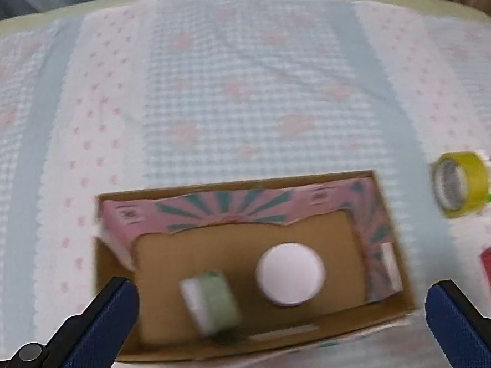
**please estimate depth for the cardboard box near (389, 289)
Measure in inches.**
14 inches.

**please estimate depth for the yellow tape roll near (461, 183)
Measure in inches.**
17 inches.

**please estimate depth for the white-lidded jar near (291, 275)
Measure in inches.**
14 inches.

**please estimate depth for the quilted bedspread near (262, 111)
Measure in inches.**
20 inches.

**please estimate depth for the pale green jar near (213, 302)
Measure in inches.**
13 inches.

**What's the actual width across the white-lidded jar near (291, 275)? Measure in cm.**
8 centimetres.

